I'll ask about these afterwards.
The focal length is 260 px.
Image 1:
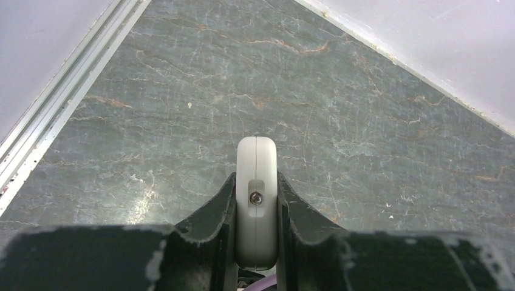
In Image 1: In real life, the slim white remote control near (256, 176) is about 5.4 cm long.
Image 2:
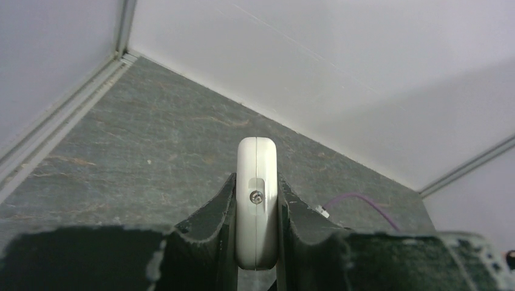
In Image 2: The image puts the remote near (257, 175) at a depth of 10.5 cm.
